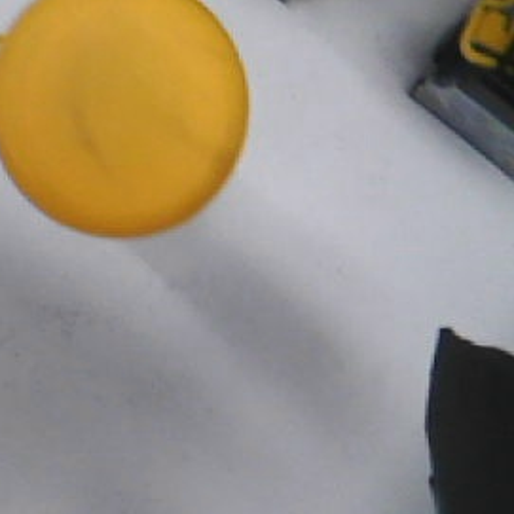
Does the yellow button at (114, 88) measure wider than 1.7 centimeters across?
yep
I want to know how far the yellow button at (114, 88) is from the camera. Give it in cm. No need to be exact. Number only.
13
